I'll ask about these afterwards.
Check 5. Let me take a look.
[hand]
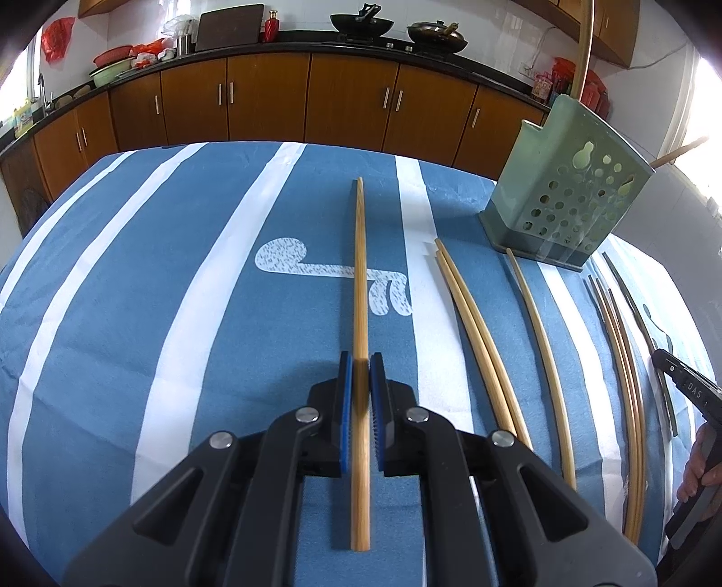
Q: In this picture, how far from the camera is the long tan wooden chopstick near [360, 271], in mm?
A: 165 mm.
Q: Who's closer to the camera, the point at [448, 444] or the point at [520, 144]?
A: The point at [448, 444].
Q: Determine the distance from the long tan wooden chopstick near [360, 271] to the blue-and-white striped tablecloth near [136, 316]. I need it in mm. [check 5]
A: 139 mm.
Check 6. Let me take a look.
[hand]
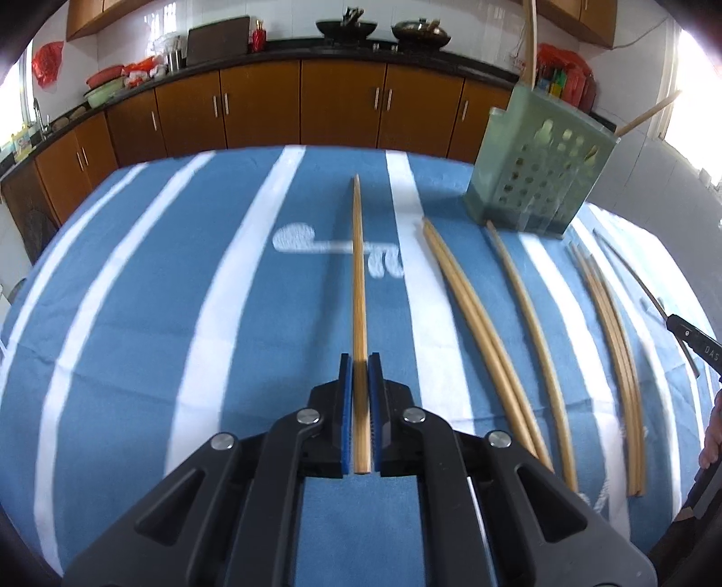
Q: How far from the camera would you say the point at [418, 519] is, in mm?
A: 93 mm.
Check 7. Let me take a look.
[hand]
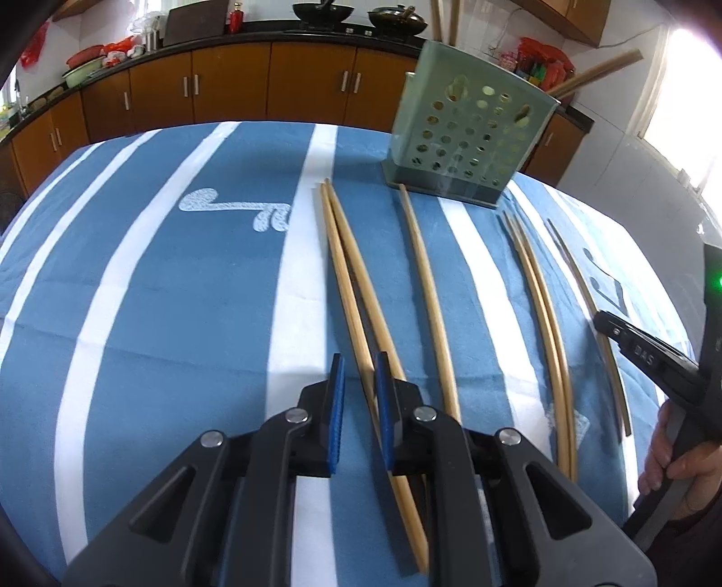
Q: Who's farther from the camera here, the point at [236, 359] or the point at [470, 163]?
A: The point at [470, 163].
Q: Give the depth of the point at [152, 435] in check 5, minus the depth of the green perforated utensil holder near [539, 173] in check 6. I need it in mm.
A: -107 mm.
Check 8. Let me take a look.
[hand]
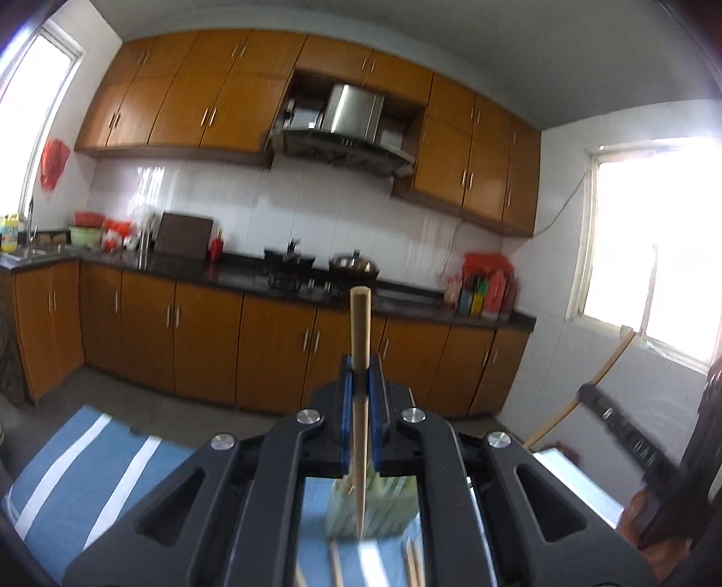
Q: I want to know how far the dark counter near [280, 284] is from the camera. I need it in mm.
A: 1439 mm.
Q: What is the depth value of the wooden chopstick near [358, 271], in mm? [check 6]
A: 165 mm.
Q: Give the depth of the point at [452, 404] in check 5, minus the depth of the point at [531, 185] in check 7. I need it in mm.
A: -234 mm.
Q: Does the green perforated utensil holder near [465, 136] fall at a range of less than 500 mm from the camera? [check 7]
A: Yes.
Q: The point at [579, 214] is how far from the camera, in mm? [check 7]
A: 358 mm.
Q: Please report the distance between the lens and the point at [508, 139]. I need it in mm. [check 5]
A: 1102 mm.
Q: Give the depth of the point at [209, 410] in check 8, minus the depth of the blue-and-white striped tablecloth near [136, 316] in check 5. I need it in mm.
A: 1185 mm.
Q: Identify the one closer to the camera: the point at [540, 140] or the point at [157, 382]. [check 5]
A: The point at [157, 382].
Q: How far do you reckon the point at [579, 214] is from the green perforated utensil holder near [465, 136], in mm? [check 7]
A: 336 mm.
